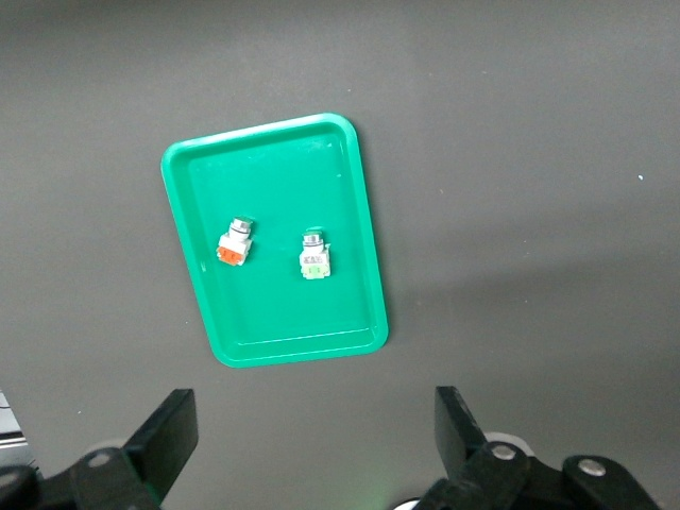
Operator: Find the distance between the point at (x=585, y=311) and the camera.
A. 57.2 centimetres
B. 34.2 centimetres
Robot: A
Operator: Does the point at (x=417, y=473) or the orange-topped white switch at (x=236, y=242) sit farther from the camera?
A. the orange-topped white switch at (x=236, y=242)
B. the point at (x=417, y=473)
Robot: B
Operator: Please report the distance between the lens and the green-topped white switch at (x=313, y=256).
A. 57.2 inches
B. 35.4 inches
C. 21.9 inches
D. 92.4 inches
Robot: C
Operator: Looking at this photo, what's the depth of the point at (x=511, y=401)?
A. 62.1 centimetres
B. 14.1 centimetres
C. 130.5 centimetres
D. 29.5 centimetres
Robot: A
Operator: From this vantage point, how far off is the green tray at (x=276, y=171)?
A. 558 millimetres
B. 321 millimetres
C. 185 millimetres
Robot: A
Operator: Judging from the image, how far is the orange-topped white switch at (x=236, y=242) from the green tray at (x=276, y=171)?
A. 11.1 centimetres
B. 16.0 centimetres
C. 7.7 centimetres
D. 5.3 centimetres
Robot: A
